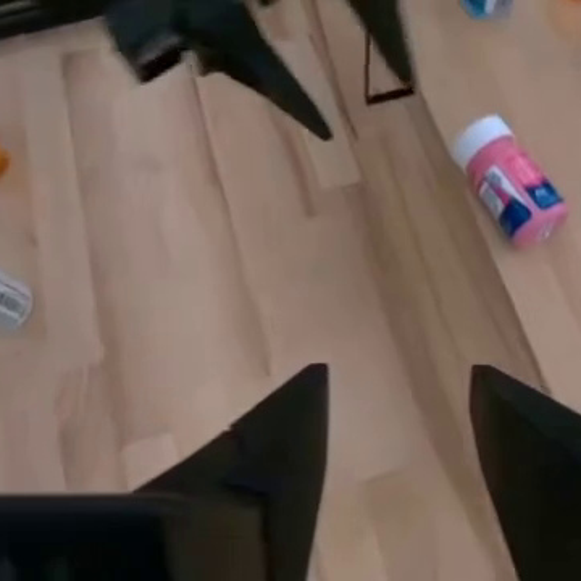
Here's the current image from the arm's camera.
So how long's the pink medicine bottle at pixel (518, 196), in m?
About 0.084 m

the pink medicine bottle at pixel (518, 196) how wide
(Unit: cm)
About 3.7 cm

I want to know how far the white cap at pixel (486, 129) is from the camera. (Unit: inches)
About 12.7 in

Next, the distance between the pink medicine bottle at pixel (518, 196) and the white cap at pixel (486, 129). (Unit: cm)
About 4.8 cm

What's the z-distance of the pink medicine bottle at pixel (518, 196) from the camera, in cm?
About 30.9 cm

